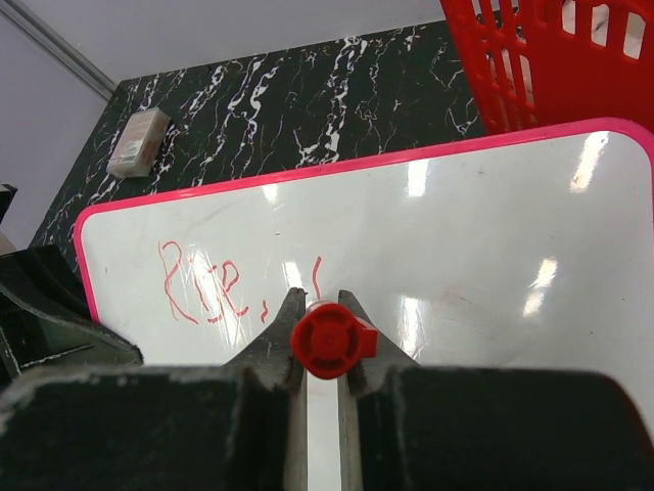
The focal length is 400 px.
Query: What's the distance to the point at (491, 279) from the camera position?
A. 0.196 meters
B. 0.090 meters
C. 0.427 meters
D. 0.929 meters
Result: A
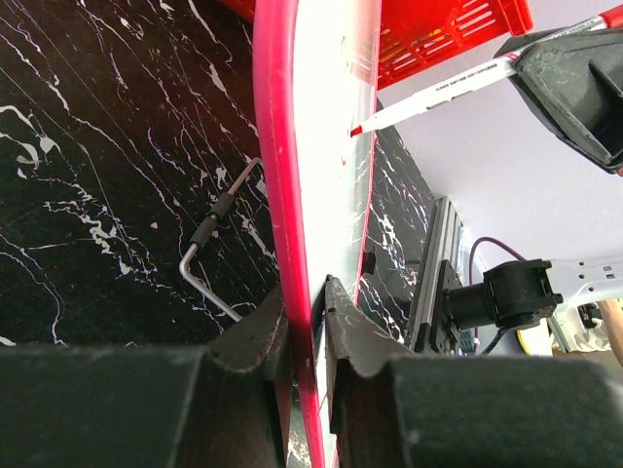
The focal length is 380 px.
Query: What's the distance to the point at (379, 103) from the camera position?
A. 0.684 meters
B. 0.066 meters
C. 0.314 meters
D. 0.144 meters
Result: A
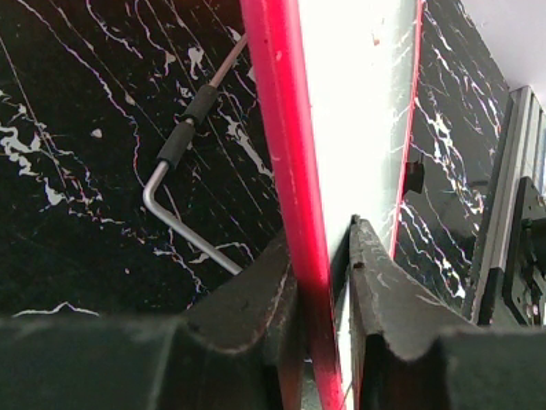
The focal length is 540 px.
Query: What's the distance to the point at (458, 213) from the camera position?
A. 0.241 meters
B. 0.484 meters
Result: B
